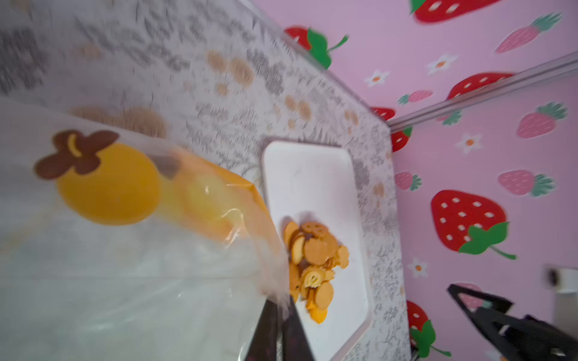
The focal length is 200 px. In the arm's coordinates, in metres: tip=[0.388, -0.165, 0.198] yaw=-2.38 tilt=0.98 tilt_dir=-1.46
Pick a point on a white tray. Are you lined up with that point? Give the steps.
White tray: pixel (308, 173)
Where the gripper would land if lowered straight down: (173, 269)
Error right in the image ≈ 0.219 m
Error up in the image ≈ 0.147 m
Image right, in the arm's axes = (cos(yaw), sin(yaw)) = (cos(-2.38), sin(-2.38)) = (-0.724, -0.690)
Image up, in the arm's axes = (-sin(yaw), cos(yaw)) = (0.690, -0.724)
Move = error right * image right + error up * image up = 0.219 * (-0.724, -0.690) + 0.147 * (0.690, -0.724) = (-0.057, -0.258) m
Target = tip + move = (0.388, -0.165) + (-0.057, -0.258) = (0.331, -0.423) m
Distance to move = sqrt((-0.057)^2 + (-0.258)^2) = 0.264 m
Lined up (within 0.02 m)? 0.264 >= 0.02, so no
